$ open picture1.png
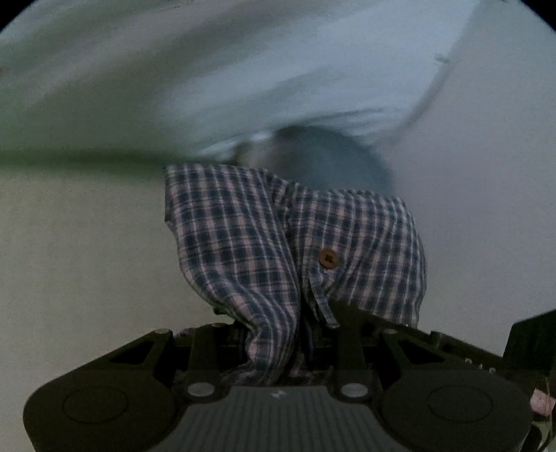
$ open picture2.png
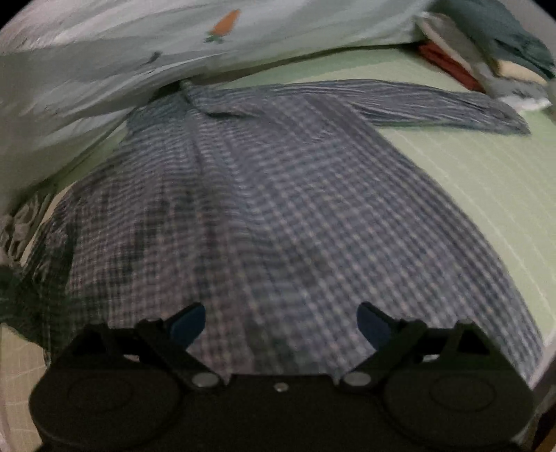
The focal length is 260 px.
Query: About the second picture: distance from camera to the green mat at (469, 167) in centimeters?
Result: 27.1 centimetres
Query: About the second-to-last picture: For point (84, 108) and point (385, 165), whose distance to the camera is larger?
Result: Point (385, 165)
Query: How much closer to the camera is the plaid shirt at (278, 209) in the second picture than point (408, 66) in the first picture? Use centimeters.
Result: 4.9 centimetres
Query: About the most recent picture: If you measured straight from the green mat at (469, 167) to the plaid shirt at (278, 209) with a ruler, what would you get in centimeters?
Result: 26.2 centimetres
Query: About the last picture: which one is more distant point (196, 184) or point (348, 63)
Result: Point (348, 63)
